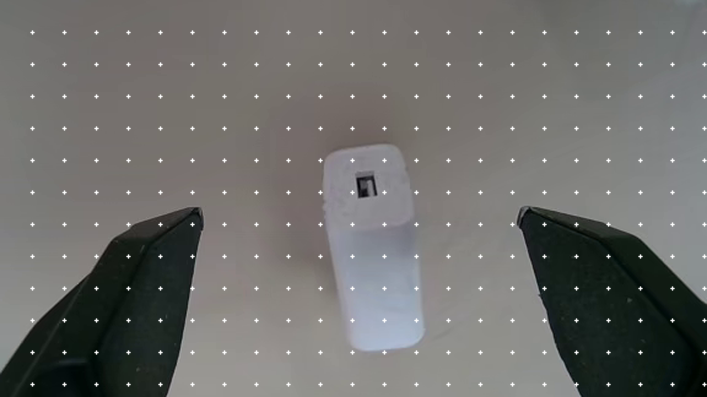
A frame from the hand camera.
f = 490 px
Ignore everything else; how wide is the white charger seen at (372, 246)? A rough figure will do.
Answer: 0.02 metres
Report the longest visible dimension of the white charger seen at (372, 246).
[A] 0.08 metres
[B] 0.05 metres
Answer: [B] 0.05 metres
